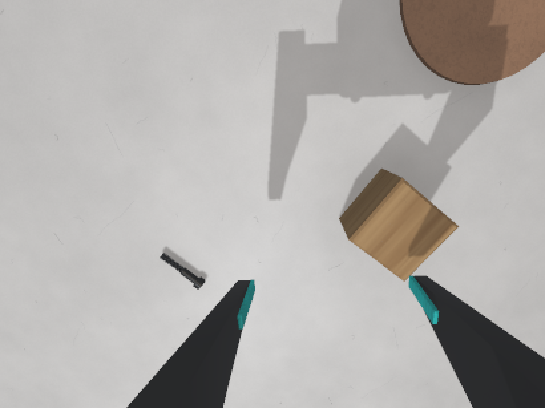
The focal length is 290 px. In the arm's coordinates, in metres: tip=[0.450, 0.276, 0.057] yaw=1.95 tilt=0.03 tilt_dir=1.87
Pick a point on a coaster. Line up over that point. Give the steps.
Coaster: pixel (484, 19)
Going straight down, the gripper lands at: (323, 241)
Offset right in the picture ≈ 0.084 m
Offset up in the picture ≈ 0.122 m
Picture right, in the arm's axes = (cos(yaw), sin(yaw)) = (cos(1.95), sin(1.95)) = (-0.370, 0.929)
Picture up, in the arm's axes = (-sin(yaw), cos(yaw)) = (-0.929, -0.370)
Move = offset right × picture right + offset up × picture up = 0.084 × (-0.370, 0.929) + 0.122 × (-0.929, -0.370) = (-0.144, 0.033) m
New position = tip + move = (0.450, 0.276) + (-0.144, 0.033) = (0.306, 0.309) m
Length of the move = √((-0.144)² + 0.033²) = 0.148 m
Lined up before the move (within 0.02 m)? 0.148 ≥ 0.02, so no
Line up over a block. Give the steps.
Block: pixel (395, 223)
Going straight down, the gripper lands at: (323, 241)
Offset right in the picture ≈ 0.032 m
Offset up in the picture ≈ 0.025 m
Picture right, in the arm's axes = (cos(yaw), sin(yaw)) = (cos(1.95), sin(1.95)) = (-0.370, 0.929)
Picture up, in the arm's axes = (-sin(yaw), cos(yaw)) = (-0.929, -0.370)
Move = offset right × picture right + offset up × picture up = 0.032 × (-0.370, 0.929) + 0.025 × (-0.929, -0.370) = (-0.035, 0.020) m
New position = tip + move = (0.450, 0.276) + (-0.035, 0.020) = (0.415, 0.296) m
Length of the move = √((-0.035)² + 0.020²) = 0.040 m
Lined up before the move (within 0.02 m)? 0.040 ≥ 0.02, so no
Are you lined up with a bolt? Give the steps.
Bolt: pixel (184, 271)
Going straight down, the gripper lands at: (323, 241)
Offset right in the picture ≈ -0.091 m
Offset up in the picture ≈ -0.014 m
Picture right, in the arm's axes = (cos(yaw), sin(yaw)) = (cos(1.95), sin(1.95)) = (-0.370, 0.929)
Picture up, in the arm's axes = (-sin(yaw), cos(yaw)) = (-0.929, -0.370)
Move = offset right × picture right + offset up × picture up = -0.091 × (-0.370, 0.929) + (-0.014) × (-0.929, -0.370) = (0.047, -0.079) m
New position = tip + move = (0.450, 0.276) + (0.047, -0.079) = (0.497, 0.197) m
Length of the move = √(0.047² + (-0.079)²) = 0.092 m
Lined up (within 0.02 m)? 0.092 ≥ 0.02, so no
